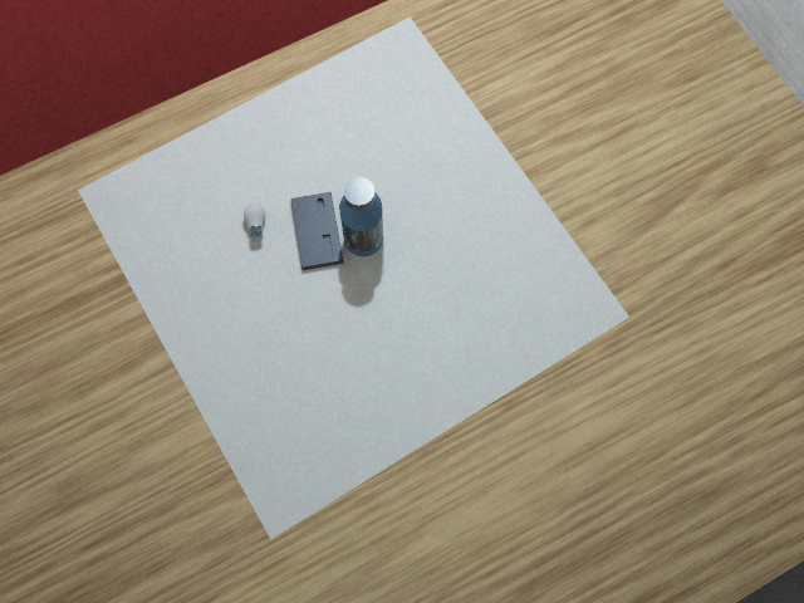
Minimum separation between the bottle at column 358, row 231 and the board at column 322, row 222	5 millimeters
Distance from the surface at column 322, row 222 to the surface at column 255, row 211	73 millimeters
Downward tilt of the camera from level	72 deg
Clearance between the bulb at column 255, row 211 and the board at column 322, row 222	30 millimeters
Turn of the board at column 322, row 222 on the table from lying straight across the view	79 deg
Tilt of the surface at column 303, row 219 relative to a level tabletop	0 deg
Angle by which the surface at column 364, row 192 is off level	1 deg
